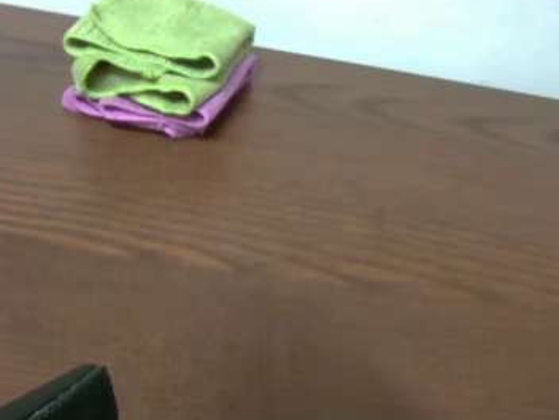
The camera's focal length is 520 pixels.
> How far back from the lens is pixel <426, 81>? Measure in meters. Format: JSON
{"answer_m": 0.582}
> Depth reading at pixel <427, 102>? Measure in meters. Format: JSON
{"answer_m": 0.542}
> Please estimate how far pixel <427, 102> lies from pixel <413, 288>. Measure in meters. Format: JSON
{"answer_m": 0.280}
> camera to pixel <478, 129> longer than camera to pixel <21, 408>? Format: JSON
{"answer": true}
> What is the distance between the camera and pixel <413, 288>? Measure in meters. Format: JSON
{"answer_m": 0.329}
